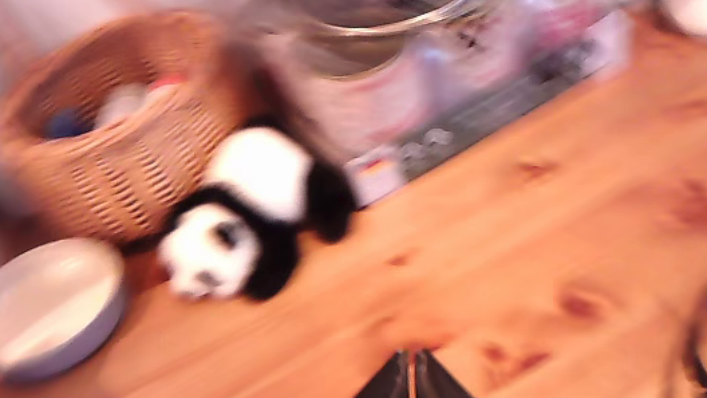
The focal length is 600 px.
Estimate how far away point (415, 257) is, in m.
0.478
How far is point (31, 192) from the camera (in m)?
0.490
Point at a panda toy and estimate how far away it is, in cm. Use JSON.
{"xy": [228, 244], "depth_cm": 46.2}
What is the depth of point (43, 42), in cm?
57.5
